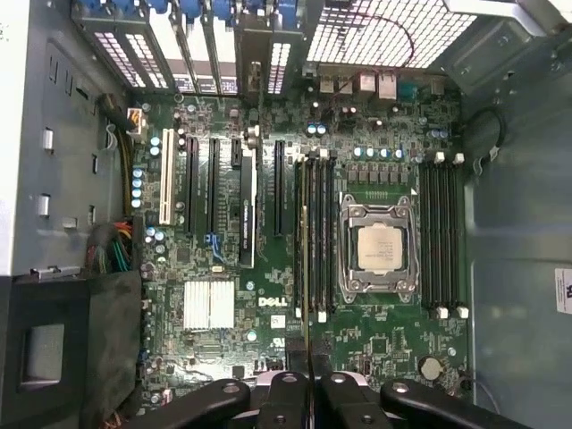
camera to point 359,316 distance pls
A: 0.534 meters B: 0.855 meters C: 1.366 meters D: 0.334 meters
D
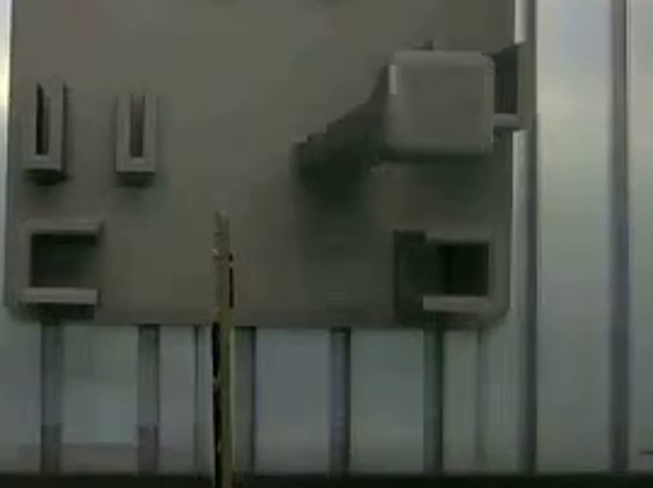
camera to point 443,484 distance pls
A: 0.393 meters B: 0.765 meters
A
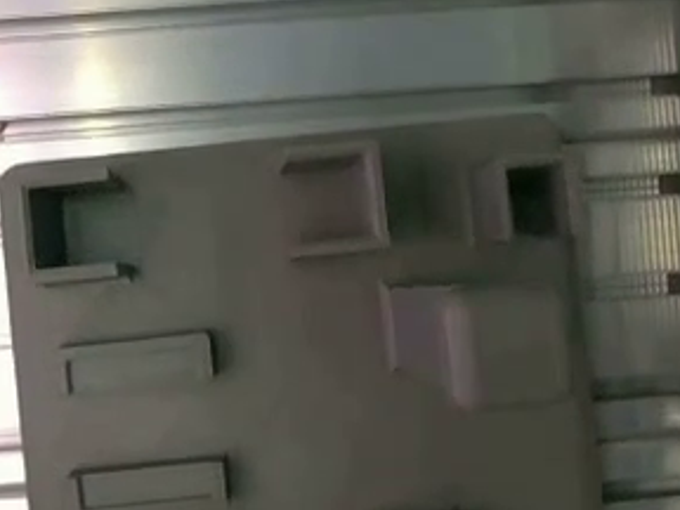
camera to point 674,166 distance pls
A: 0.381 meters B: 0.200 meters
A
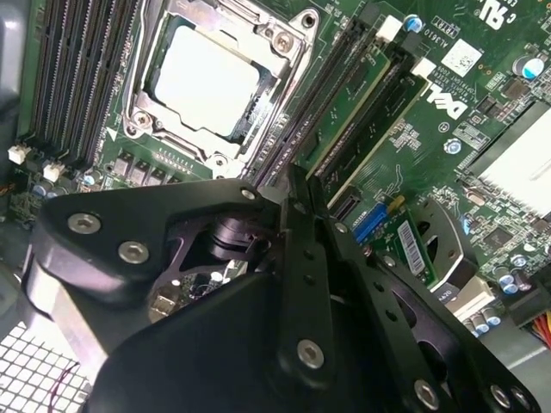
camera to point 479,88 distance pls
A: 0.155 meters B: 0.271 meters C: 0.089 meters
A
